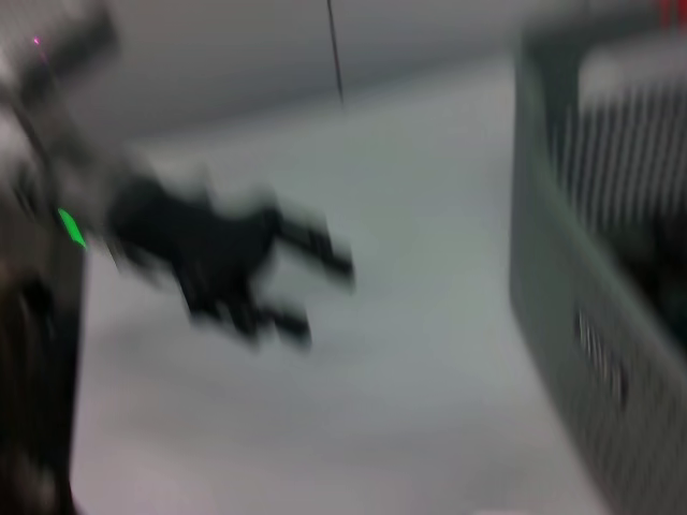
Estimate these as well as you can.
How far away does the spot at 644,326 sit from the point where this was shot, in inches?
12 inches
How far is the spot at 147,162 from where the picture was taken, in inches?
26 inches
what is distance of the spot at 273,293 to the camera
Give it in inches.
21 inches
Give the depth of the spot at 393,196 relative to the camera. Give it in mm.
596 millimetres
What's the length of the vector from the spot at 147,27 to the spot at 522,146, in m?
0.54 metres
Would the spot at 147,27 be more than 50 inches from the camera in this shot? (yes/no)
No
